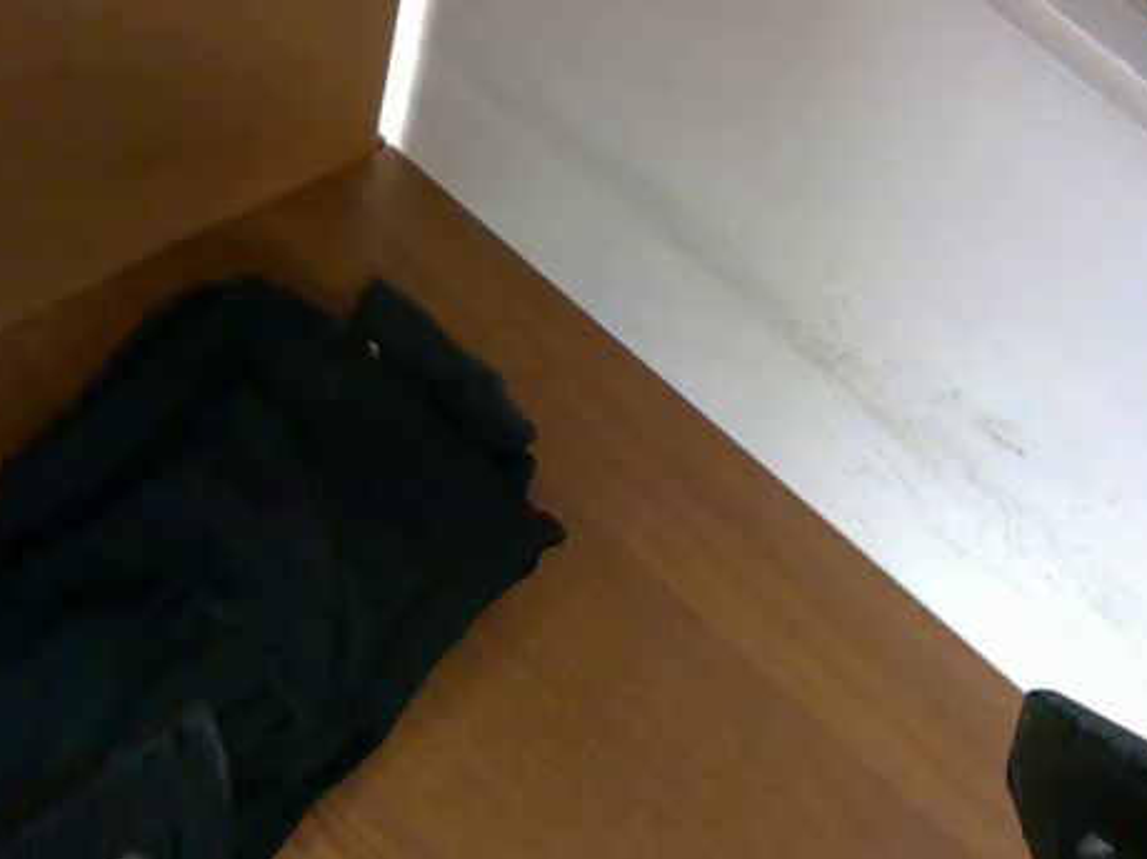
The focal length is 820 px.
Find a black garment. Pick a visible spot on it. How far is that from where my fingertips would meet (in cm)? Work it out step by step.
Where the fingertips would meet: pixel (615, 738), depth: about 9.5 cm
Black garment: pixel (241, 545), depth: about 42.1 cm
Ahead = object depth - fingertip depth = 42.1 - 9.5 = 32.6 cm
Right of the fingertips: about -19.8 cm
Down from the fingertips: about 1.5 cm
Distance = sqrt(ahead^2 + right^2 + down^2) = sqrt(32.6^2 + (-19.8)^2 + 1.5^2) = 38.2 cm
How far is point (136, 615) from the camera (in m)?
0.390
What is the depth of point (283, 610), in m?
0.417
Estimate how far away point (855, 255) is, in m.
0.527
